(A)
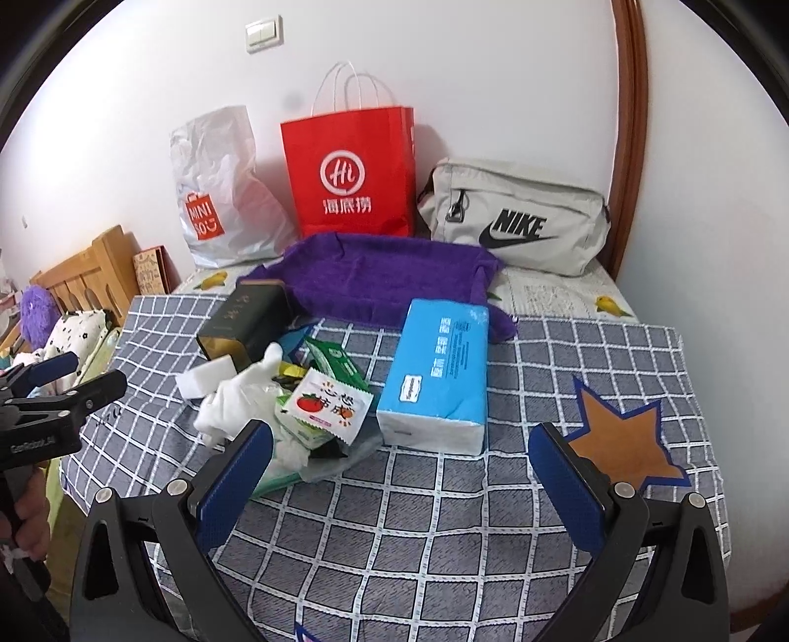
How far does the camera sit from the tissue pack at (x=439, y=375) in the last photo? 25.4cm
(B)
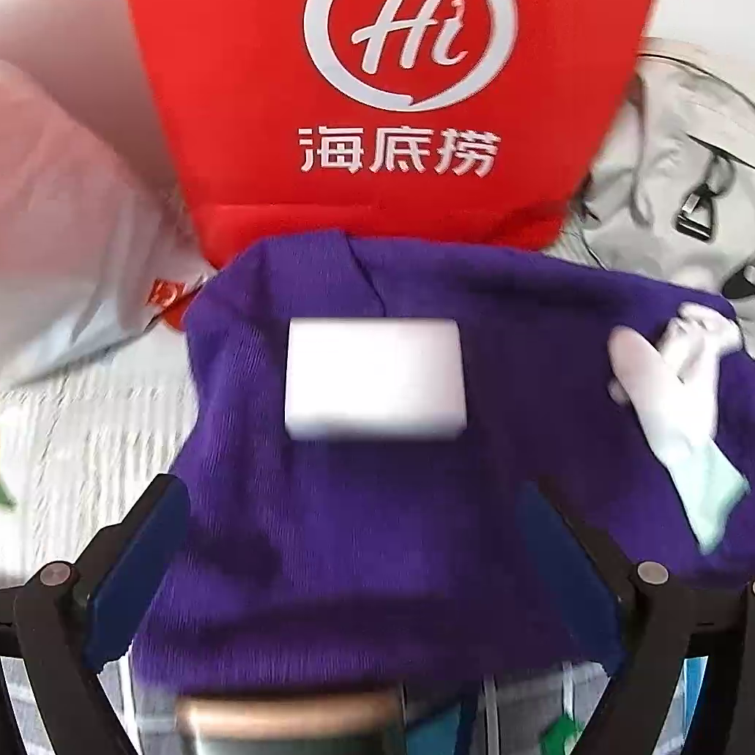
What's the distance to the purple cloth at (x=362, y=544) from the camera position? 19.3cm
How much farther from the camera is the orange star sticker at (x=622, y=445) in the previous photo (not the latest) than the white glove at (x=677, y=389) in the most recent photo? 4.7cm
